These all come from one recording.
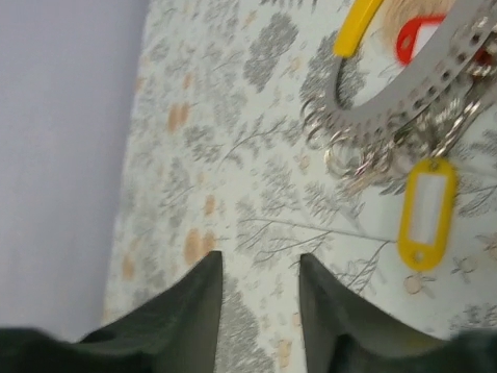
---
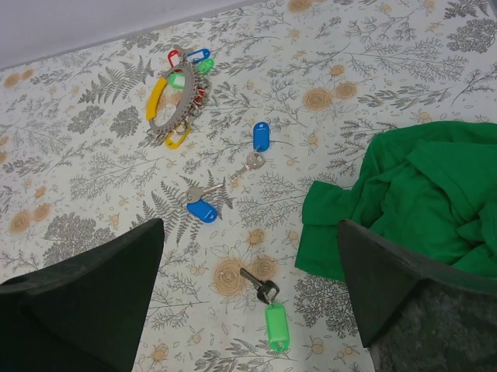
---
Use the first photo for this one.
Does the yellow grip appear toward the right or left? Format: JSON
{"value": "right"}
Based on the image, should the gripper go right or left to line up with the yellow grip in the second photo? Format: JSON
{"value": "left"}
